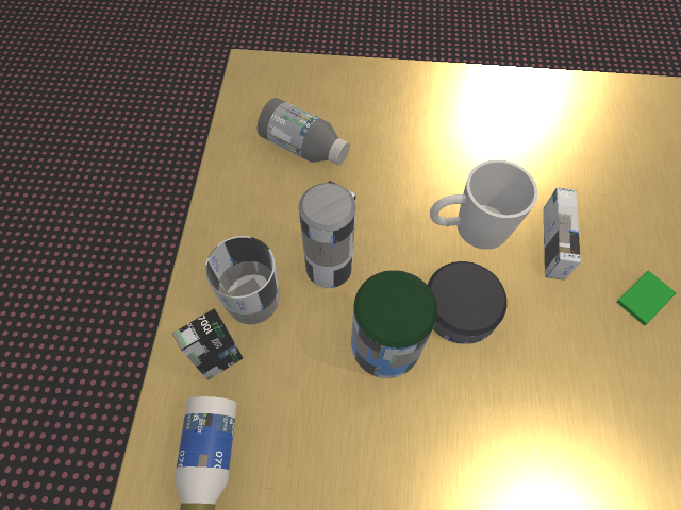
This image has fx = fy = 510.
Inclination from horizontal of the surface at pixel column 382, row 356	90°
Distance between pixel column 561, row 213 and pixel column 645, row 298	5 inches
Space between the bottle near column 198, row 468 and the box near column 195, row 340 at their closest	1 inch
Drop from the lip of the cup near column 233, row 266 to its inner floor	3 inches
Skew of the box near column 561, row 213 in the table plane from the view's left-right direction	81°
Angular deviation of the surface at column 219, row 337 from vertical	0°
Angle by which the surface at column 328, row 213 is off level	0°
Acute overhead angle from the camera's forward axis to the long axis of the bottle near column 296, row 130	59°
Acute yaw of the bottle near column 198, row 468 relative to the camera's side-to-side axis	89°
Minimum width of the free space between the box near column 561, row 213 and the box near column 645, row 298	2 inches
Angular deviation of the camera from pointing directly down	28°
